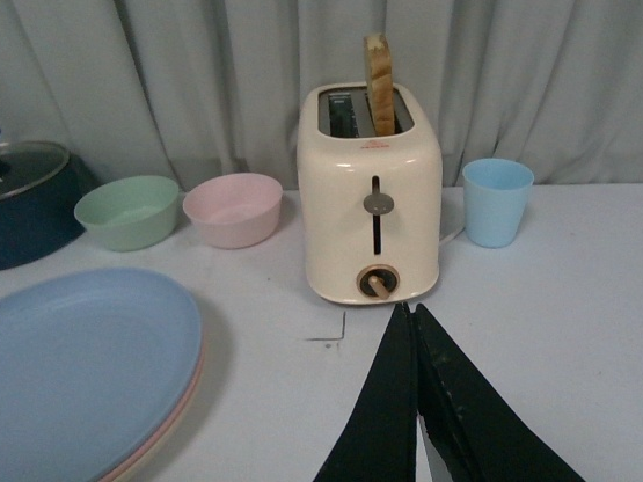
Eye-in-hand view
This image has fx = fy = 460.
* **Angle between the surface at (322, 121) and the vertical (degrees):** 77
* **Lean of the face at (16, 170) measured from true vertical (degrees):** 86
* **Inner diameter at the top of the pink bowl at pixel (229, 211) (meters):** 0.116
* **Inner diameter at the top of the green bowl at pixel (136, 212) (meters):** 0.113
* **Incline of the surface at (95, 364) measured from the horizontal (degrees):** 3
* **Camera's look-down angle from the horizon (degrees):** 35
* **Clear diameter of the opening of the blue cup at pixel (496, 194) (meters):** 0.070
